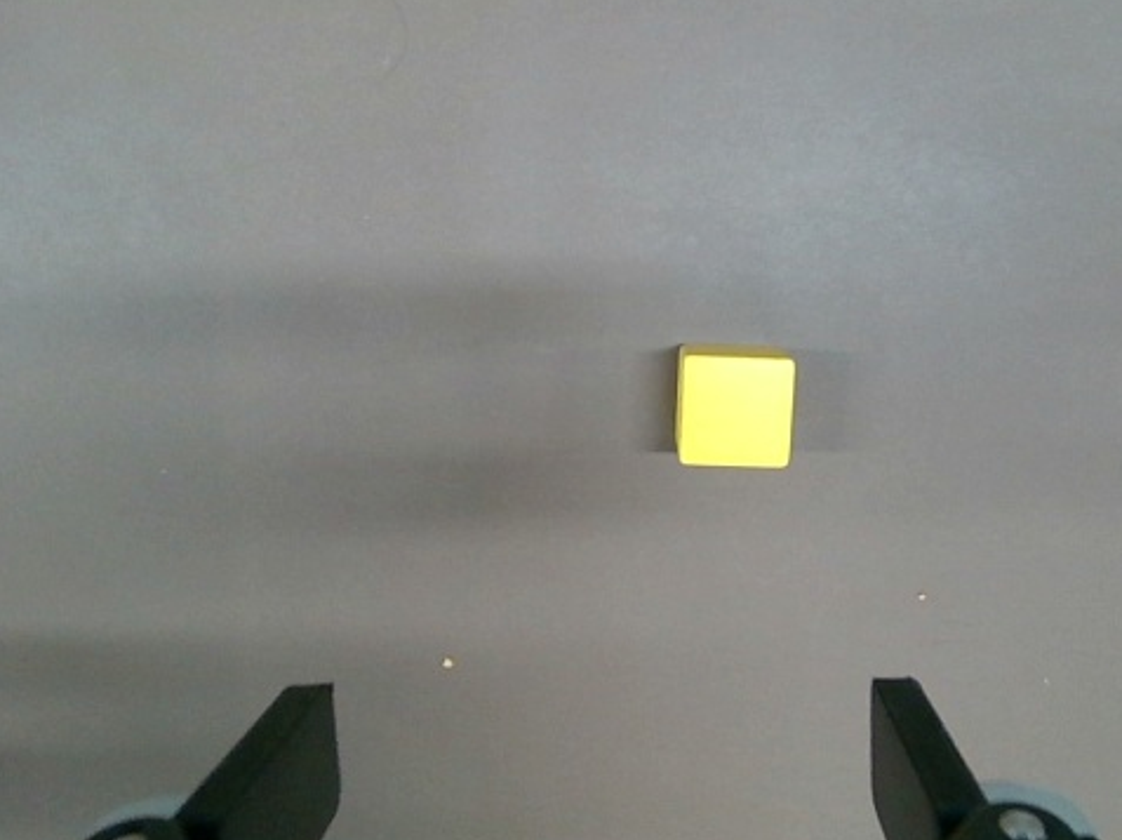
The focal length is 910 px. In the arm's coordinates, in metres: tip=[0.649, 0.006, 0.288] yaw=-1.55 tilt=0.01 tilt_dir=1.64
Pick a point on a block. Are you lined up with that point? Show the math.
Block: pixel (739, 405)
Going straight down, the gripper lands at: (641, 418)
Error right in the picture ≈ 0.045 m
Error up in the picture ≈ 0.013 m
Picture right, in the arm's axes = (cos(yaw), sin(yaw)) = (cos(-1.55), sin(-1.55)) = (0.021, -1.000)
Picture up, in the arm's axes = (-sin(yaw), cos(yaw)) = (1.000, 0.021)
Move = error right * picture right + error up * picture up = 0.045 * (0.021, -1.000) + 0.013 * (1.000, 0.021) = (0.014, -0.045) m
New position = tip + move = (0.649, 0.006) + (0.014, -0.045) = (0.663, -0.039) m
Distance to move = sqrt(0.014^2 + (-0.045)^2) = 0.047 m
Lined up (within 0.02 m)? 0.047 >= 0.02, so no
